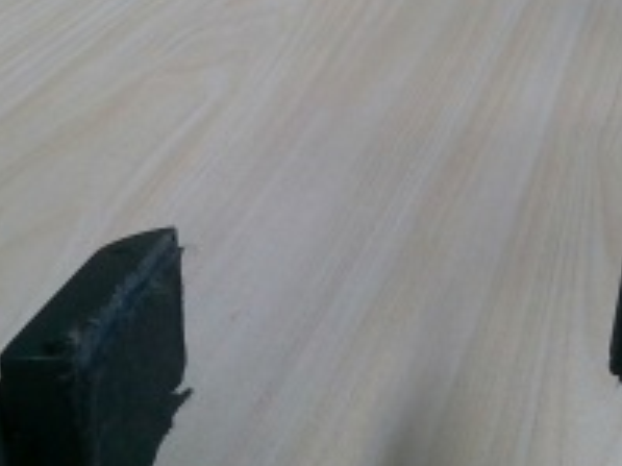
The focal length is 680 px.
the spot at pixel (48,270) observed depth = 20.6 centimeters
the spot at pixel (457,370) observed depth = 18.6 centimeters
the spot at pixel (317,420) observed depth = 17.6 centimeters
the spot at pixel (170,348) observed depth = 9.6 centimeters
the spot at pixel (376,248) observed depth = 21.5 centimeters
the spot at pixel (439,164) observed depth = 24.2 centimeters
